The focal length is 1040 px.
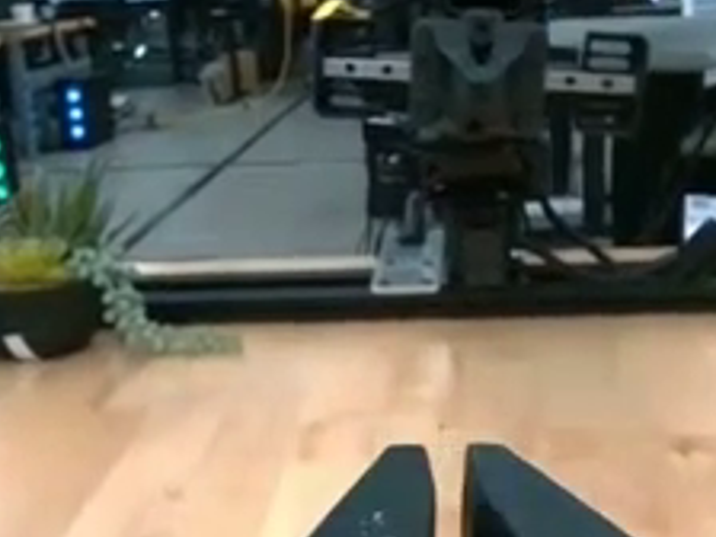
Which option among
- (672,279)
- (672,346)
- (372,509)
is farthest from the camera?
(672,279)

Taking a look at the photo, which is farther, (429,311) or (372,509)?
(429,311)

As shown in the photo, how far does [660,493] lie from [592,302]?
27.1cm

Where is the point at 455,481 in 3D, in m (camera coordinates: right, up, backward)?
(0.049, -0.108, -0.518)

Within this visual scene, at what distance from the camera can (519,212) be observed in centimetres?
76.2

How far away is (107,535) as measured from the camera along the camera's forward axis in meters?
0.485

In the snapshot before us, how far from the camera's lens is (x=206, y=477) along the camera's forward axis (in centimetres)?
53.8

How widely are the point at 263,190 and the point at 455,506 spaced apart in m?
4.299

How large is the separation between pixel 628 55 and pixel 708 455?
8.77 inches

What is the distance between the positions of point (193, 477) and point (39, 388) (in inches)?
7.28

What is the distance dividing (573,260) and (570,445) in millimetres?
274

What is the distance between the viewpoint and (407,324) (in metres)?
0.755

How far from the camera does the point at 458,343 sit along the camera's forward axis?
71.1 cm

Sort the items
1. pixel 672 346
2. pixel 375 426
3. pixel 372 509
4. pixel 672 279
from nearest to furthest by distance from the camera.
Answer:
pixel 372 509 < pixel 375 426 < pixel 672 346 < pixel 672 279

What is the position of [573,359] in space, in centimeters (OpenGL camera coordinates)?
(13.9, -5.9, -66.5)

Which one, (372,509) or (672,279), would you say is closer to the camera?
(372,509)

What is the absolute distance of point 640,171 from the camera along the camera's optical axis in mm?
1075

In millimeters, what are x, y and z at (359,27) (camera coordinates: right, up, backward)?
(1, 135, -590)

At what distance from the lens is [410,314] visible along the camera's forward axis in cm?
76.5

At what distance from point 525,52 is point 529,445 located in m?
0.209

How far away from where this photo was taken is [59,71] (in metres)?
5.831

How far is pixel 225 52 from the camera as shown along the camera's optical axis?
5.821m

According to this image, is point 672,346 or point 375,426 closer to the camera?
point 375,426
